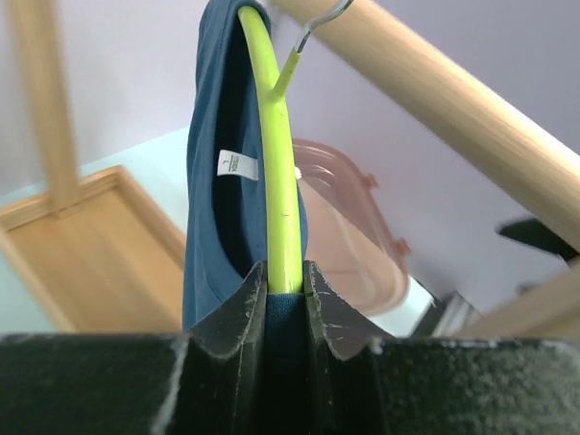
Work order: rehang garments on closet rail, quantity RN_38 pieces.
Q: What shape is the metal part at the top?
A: A curved hook
Q: At what distance from the camera does the shirt at <216, 201> appear, in cm?
A: 17.9 centimeters
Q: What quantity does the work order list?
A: The work order lists RN_38 pieces.
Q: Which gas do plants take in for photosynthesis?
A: Carbon dioxide
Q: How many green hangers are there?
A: There is one green hanger.
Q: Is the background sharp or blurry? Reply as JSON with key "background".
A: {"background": "blurry"}
Q: Tell me the distance between the shirt at <216, 201> and the spot at <534, 21>. [cm]
A: 63.0 centimeters
